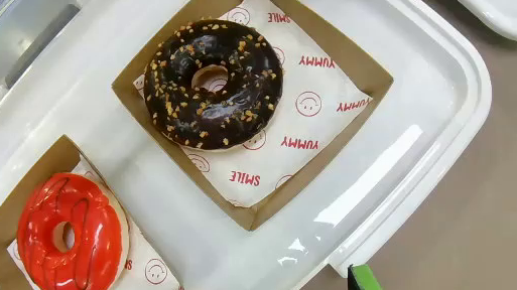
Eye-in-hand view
Q: If the chocolate donut near <195, 117> were moved slightly leftward in the frame, would it get farther from the red glazed donut near <76, 275> in the image?
A: no
Q: If this photo were mirrored horizontally, which would appear on the right, the red glazed donut near <76, 275> or the chocolate donut near <195, 117>?
A: the red glazed donut
Q: If objects in the photo were listed from top to bottom, which of the chocolate donut near <195, 117> or the red glazed donut near <76, 275> would come earlier?
A: the chocolate donut
